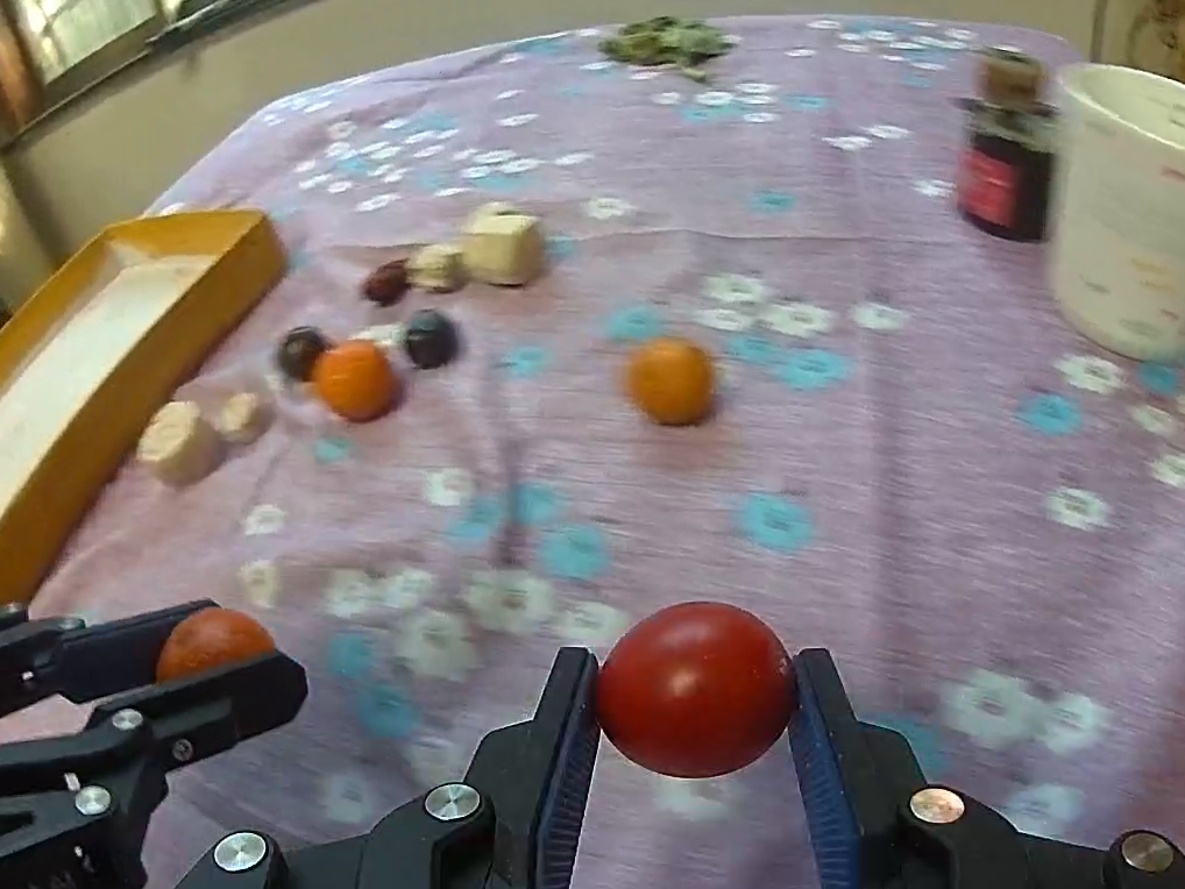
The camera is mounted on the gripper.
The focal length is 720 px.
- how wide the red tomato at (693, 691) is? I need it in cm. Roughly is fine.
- Just about 3 cm.
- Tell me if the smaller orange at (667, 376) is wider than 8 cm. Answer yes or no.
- No.
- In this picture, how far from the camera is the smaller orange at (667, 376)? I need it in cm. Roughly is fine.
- Somewhere near 25 cm.
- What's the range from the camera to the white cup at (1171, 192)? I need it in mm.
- 194 mm from the camera.
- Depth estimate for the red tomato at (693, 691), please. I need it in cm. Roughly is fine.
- Roughly 10 cm from the viewpoint.
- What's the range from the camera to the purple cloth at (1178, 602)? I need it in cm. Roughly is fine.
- 19 cm from the camera.
